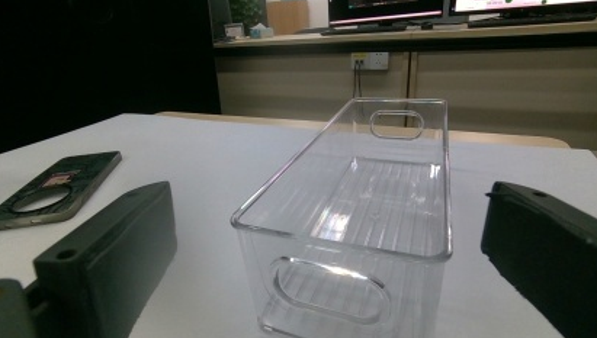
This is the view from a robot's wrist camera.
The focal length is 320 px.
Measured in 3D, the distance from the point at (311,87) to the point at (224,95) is 551 mm.
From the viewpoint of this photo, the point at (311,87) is 1638 mm away.
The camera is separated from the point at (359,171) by 352 mm.
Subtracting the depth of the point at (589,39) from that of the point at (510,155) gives -546 mm.
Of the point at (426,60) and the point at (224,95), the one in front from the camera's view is the point at (426,60).
